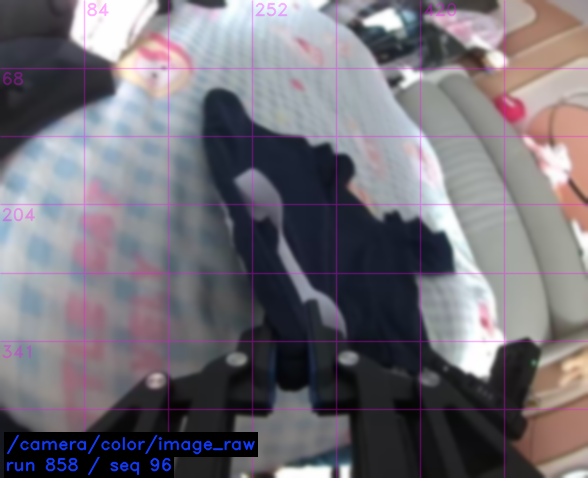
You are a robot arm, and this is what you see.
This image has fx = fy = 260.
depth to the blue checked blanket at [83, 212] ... 121 mm.
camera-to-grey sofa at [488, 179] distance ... 829 mm.
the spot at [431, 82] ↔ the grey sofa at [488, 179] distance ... 783 mm.
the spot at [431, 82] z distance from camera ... 1208 mm.
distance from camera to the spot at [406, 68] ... 1199 mm.
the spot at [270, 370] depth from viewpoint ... 78 mm.
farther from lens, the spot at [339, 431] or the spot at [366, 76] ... The spot at [366, 76].
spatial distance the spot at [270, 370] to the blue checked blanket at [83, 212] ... 140 mm.
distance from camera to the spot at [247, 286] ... 200 mm.
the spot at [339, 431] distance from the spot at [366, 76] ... 1070 mm.
